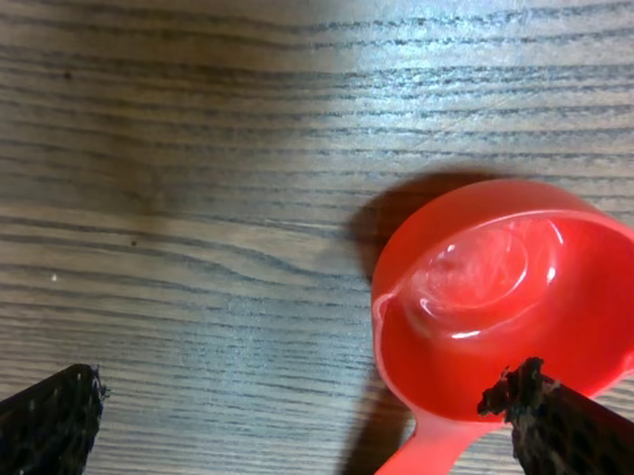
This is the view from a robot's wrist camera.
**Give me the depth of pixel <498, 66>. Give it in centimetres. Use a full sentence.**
The depth of pixel <498, 66> is 10.5 cm.

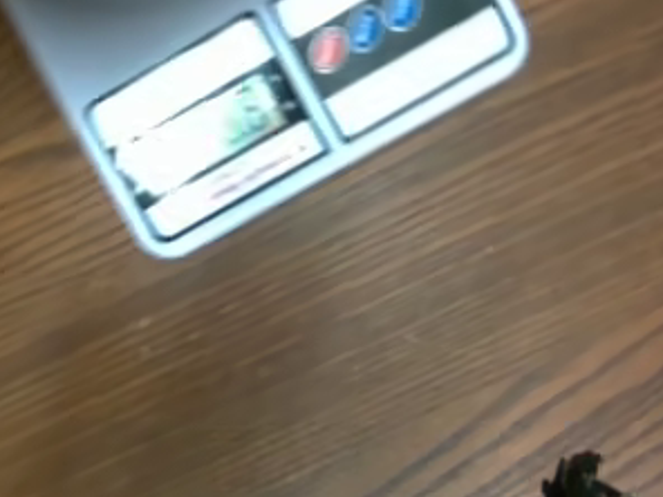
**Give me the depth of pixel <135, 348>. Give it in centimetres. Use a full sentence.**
The depth of pixel <135, 348> is 26.6 cm.

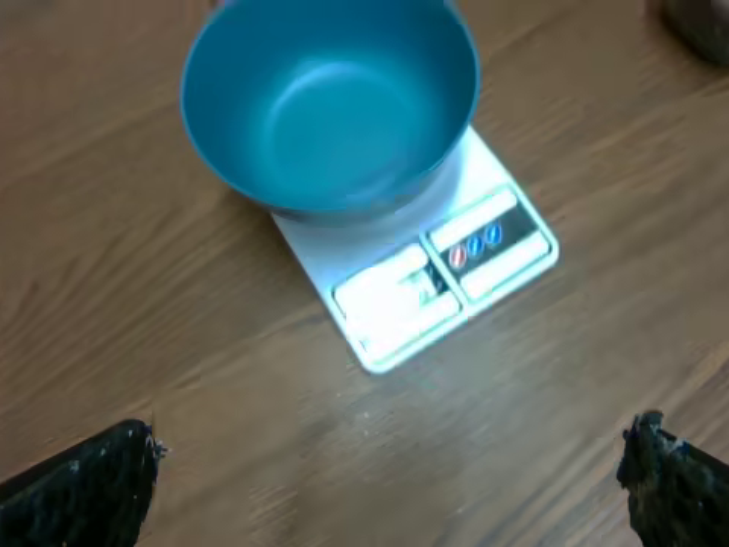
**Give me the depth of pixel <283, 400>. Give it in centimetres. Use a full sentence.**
The depth of pixel <283, 400> is 32.4 cm.

